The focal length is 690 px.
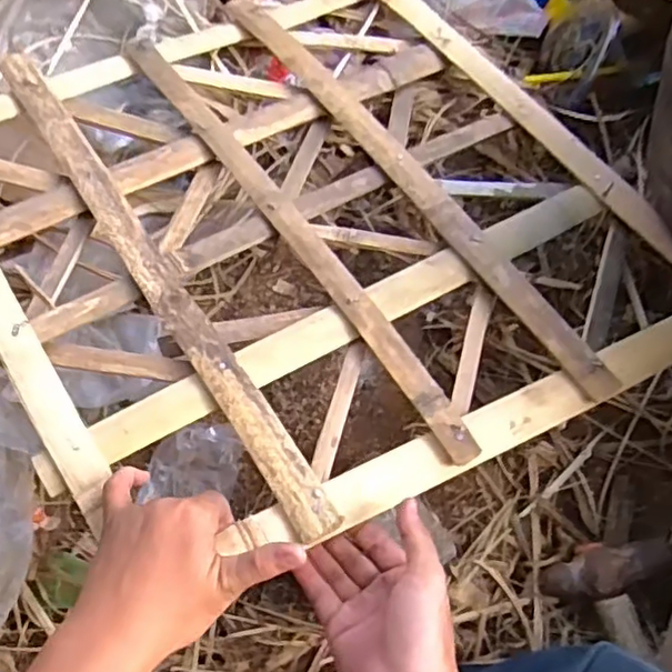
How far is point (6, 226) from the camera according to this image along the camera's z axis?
1.845ft

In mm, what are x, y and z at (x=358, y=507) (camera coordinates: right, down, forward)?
(14, 114, 453)

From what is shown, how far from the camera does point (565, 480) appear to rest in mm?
572

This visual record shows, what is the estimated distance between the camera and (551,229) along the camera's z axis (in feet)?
2.007

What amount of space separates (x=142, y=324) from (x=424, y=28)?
41.1cm

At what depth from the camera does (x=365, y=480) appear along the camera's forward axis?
46.4cm

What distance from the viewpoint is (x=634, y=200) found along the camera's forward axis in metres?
0.623

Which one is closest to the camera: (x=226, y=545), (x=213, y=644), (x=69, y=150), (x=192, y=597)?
(x=192, y=597)

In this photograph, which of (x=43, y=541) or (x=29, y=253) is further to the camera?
(x=29, y=253)

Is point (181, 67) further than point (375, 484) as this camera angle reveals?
Yes

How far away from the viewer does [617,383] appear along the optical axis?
20.77 inches

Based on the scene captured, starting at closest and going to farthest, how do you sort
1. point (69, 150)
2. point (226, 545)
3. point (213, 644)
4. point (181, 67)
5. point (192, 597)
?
point (192, 597), point (226, 545), point (213, 644), point (69, 150), point (181, 67)

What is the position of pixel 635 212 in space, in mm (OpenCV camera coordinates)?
(244, -96, 622)

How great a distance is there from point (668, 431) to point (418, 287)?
9.23 inches

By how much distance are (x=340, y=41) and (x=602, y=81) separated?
0.260m

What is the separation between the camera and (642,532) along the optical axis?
575 mm

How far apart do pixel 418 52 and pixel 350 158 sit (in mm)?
123

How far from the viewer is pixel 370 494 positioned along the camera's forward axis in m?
0.458

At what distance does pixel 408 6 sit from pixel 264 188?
291 mm

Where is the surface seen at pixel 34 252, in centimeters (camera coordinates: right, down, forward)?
(-27.6, -7.5, 62.7)

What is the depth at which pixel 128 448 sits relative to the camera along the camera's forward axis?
0.461 metres

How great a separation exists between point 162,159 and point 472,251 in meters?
0.276

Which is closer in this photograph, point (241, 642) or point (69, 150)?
point (241, 642)
